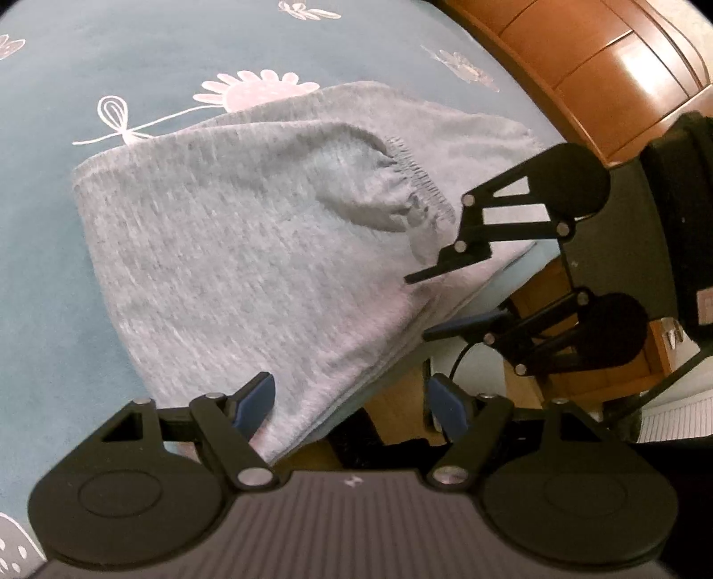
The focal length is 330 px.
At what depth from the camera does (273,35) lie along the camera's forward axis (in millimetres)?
304

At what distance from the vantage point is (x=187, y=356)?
156 millimetres

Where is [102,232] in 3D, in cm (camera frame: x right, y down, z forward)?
(-14.6, -4.2, 15.1)

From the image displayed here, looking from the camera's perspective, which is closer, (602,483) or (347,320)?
(602,483)

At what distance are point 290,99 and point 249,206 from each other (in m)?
0.131

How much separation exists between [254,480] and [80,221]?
0.187 m

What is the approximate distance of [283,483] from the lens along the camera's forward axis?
61 millimetres

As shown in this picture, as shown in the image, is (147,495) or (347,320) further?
(347,320)

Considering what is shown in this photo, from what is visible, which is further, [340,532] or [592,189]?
[592,189]

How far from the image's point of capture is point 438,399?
0.397 ft

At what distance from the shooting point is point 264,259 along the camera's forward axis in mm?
194

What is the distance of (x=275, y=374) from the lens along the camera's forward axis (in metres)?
0.175

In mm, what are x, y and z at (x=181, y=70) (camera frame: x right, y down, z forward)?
(-160, -218, 223)

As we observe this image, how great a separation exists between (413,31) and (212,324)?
0.725 m

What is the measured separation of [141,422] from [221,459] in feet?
0.105

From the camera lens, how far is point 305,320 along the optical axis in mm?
194

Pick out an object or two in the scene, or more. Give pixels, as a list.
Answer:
- gathered elastic band (420, 180)

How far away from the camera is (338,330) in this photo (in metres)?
0.202
